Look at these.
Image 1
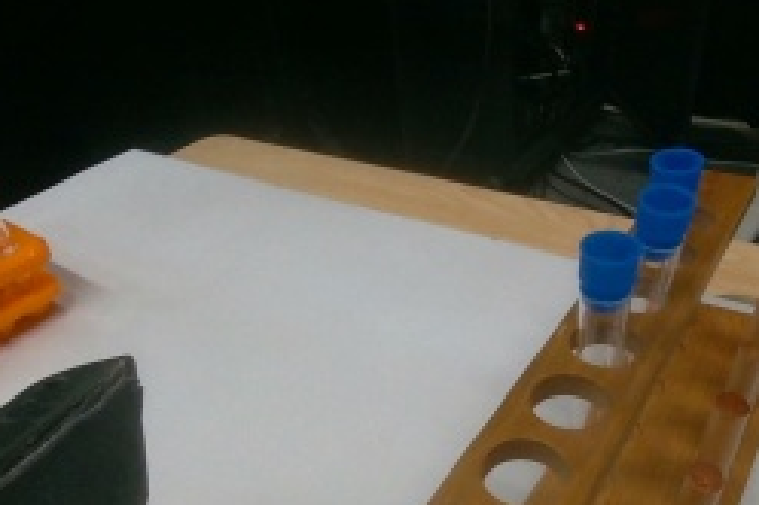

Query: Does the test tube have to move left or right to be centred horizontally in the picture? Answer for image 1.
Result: left
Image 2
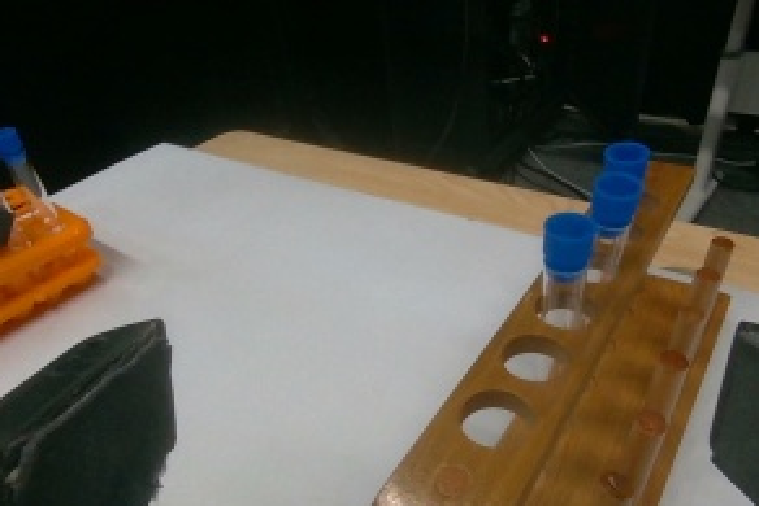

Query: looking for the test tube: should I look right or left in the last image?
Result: right
